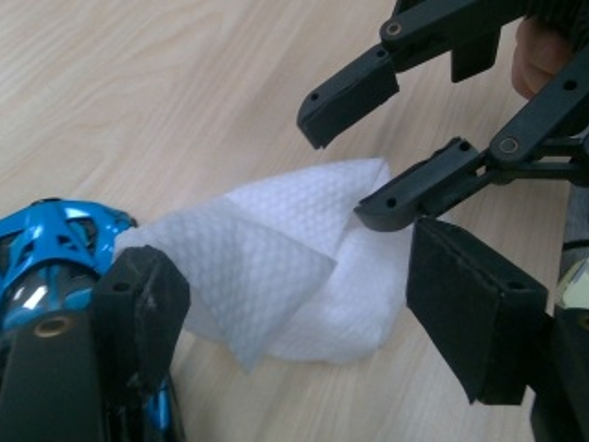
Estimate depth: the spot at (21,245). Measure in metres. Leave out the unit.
0.141
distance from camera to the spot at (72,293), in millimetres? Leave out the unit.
135
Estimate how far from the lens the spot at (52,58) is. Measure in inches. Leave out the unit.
8.1
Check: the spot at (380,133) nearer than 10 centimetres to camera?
No.
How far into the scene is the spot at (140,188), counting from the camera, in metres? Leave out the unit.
0.186
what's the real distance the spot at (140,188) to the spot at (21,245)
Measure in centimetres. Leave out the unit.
5.8
